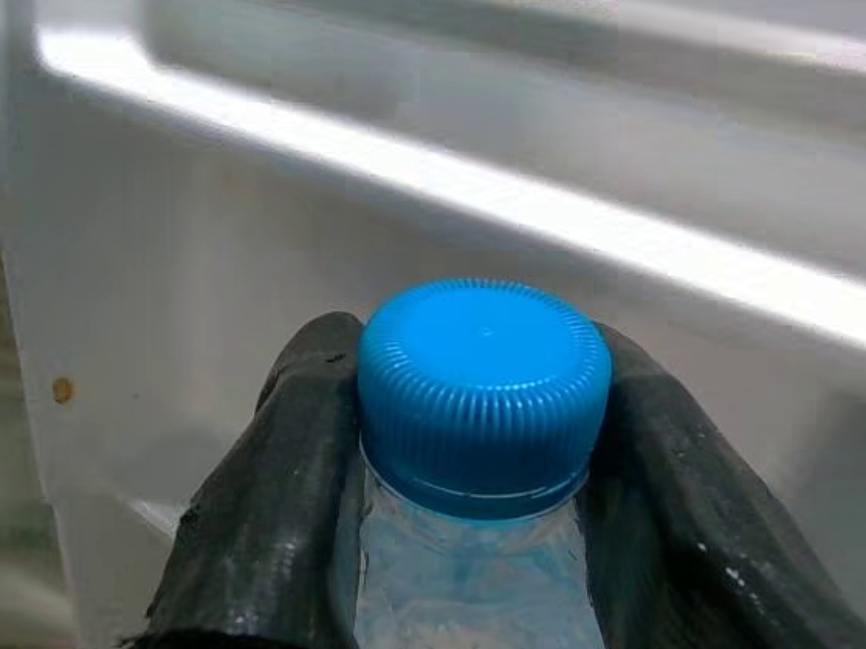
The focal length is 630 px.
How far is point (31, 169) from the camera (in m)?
0.240
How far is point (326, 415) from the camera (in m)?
0.067
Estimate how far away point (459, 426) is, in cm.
6.4
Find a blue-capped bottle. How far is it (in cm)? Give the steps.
Pixel: (484, 375)
Edge pixels: (369, 487), (580, 487)
Size in pixels = 580 - 369 = 211 px
True size ≈ 2.4 cm
Distance from the camera = focal length · true size / size in pixels = 630 · 2.4 / 211 = 7.2 cm
